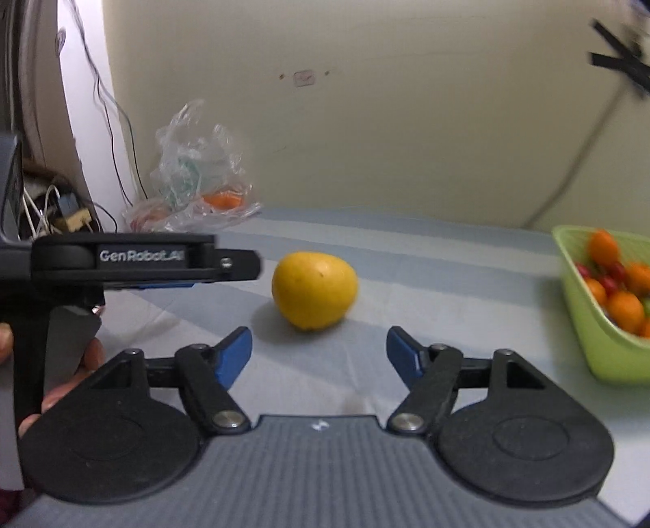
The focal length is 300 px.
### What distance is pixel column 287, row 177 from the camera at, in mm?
Around 481mm.

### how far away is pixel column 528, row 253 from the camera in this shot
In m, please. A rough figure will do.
0.28m or so.

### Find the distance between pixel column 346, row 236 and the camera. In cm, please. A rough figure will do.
Pixel column 346, row 236 sits about 38cm away.

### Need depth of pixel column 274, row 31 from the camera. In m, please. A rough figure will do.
I'd say 0.36m.

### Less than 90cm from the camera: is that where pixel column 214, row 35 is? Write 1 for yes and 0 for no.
1

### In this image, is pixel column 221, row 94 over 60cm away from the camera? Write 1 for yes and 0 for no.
0

